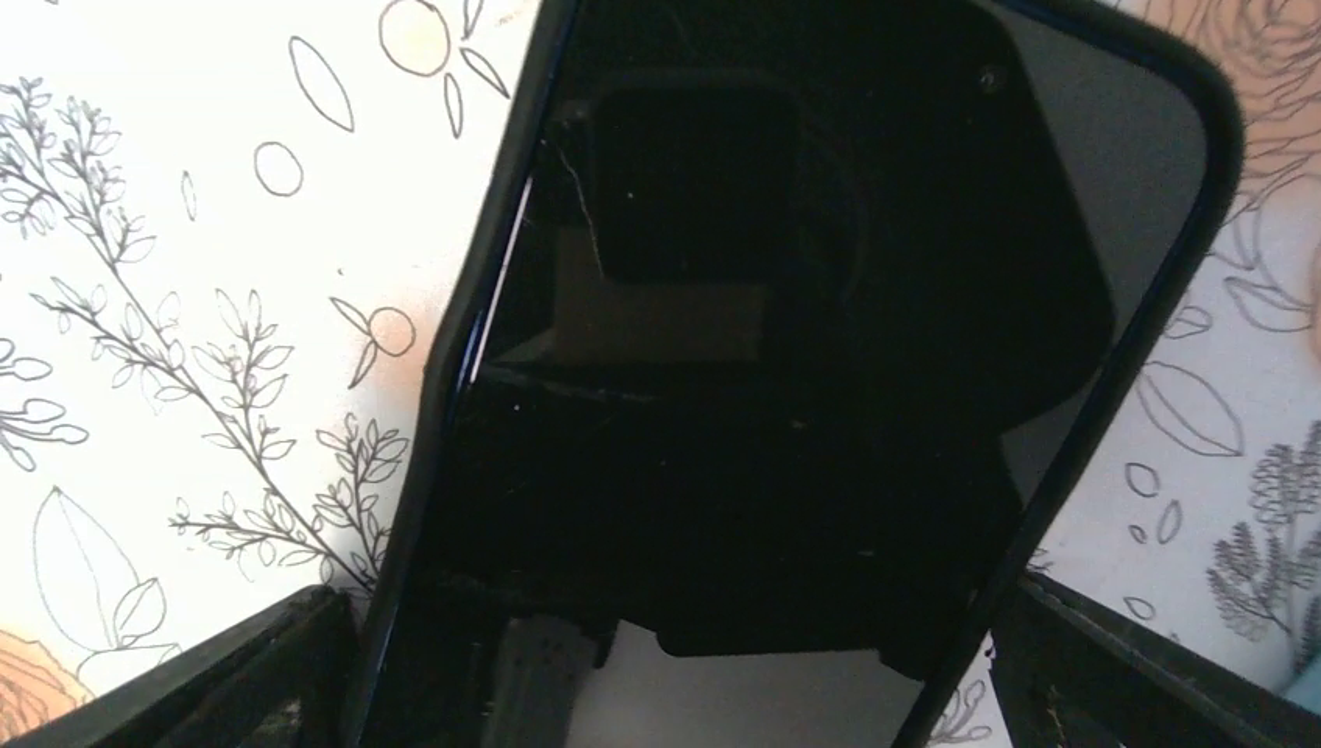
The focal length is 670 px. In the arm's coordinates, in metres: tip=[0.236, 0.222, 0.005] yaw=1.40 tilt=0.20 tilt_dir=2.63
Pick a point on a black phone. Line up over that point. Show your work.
Black phone: pixel (846, 226)
Going straight down, the gripper lands at: (676, 618)
Error right in the picture ≈ 0.020 m
Error up in the picture ≈ 0.054 m
Picture right, in the arm's axes = (cos(yaw), sin(yaw)) = (cos(1.40), sin(1.40)) = (0.170, 0.985)
Picture up, in the arm's axes = (-sin(yaw), cos(yaw)) = (-0.985, 0.170)
Move = error right × picture right + error up × picture up = 0.020 × (0.170, 0.985) + 0.054 × (-0.985, 0.170) = (-0.050, 0.029) m
Goal = tip + move = (0.236, 0.222) + (-0.050, 0.029) = (0.186, 0.251) m
Distance to move = √((-0.050)² + 0.029²) = 0.058 m
Lined up to begin with (within 0.02 m)? 0.058 ≥ 0.02, so no
